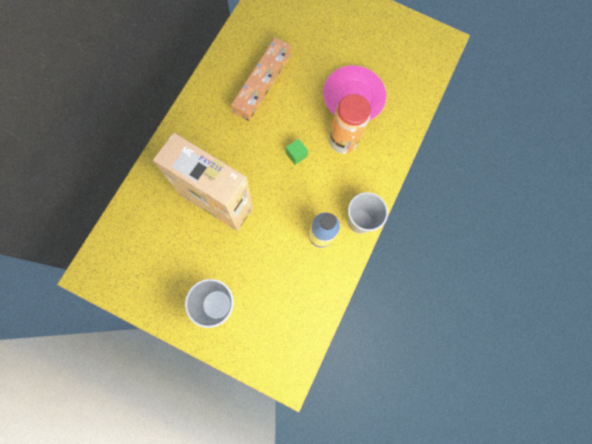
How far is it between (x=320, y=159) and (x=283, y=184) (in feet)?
0.346

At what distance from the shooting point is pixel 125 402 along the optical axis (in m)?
0.762

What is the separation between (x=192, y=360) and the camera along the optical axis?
4.747 ft

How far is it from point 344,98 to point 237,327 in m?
0.506

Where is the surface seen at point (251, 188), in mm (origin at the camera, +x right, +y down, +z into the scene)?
(-98, -75, 892)

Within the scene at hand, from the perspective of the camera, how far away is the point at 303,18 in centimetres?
100.0

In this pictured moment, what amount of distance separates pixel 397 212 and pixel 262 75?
98.7 cm

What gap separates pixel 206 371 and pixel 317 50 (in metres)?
1.073

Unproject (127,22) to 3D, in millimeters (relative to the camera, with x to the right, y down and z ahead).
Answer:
(-391, -464, 934)

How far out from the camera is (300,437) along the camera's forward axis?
4.884ft

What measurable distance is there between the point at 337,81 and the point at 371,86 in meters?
0.082

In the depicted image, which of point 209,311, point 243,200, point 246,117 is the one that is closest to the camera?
point 243,200

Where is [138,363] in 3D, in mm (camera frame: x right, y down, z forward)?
(-414, 373, 1057)

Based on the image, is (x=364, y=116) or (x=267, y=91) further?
(x=267, y=91)

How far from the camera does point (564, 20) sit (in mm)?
1978

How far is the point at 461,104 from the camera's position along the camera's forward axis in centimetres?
184.3

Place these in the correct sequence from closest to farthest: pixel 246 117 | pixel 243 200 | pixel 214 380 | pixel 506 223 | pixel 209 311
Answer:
pixel 243 200
pixel 209 311
pixel 246 117
pixel 214 380
pixel 506 223

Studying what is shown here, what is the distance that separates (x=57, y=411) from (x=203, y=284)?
0.292 meters

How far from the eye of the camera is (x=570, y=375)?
1.586 metres

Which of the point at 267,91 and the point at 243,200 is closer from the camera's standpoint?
the point at 243,200

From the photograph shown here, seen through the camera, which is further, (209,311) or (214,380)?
(214,380)

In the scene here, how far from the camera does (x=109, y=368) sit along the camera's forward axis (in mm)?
908

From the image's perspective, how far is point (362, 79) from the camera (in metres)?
0.960
